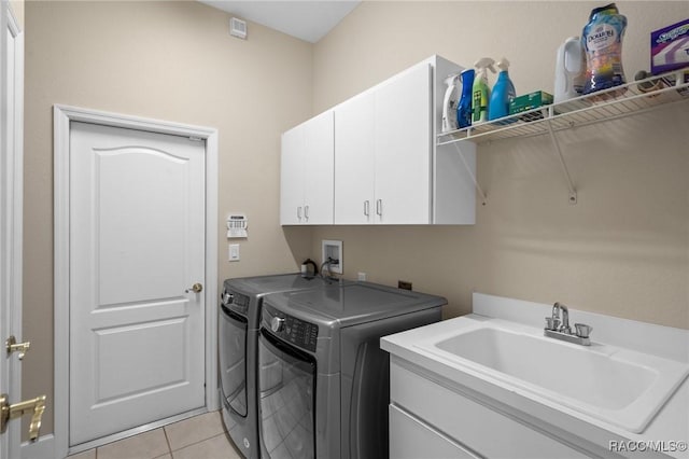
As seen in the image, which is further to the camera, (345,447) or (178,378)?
(178,378)

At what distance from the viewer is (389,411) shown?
1409 millimetres

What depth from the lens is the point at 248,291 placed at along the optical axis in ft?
6.59

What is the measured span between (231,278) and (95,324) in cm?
87

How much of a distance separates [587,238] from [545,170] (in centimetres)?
33

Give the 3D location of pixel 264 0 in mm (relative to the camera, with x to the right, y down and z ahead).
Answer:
(-578, -1650, 2469)

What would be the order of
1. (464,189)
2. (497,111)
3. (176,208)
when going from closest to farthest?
(497,111)
(464,189)
(176,208)

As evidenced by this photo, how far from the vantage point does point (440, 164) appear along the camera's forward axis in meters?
1.55

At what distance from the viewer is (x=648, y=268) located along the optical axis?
1211 millimetres

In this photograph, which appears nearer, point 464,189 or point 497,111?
point 497,111

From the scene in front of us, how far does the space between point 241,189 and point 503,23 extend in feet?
6.52

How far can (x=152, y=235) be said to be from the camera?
234 centimetres

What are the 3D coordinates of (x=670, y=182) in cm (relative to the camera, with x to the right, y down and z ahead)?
(111, -16, 116)

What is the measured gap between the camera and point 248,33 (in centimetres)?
270

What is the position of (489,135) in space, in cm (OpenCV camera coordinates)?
(67, -43, 158)

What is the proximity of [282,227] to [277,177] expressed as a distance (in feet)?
1.39

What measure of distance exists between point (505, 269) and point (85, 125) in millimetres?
2580

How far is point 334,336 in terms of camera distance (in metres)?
1.34

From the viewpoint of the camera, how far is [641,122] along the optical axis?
1.22 m

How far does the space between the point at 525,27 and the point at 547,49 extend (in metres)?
0.16

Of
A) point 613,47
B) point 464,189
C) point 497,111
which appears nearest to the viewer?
point 613,47

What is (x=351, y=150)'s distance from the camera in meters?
1.99

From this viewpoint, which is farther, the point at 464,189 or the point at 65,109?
the point at 65,109
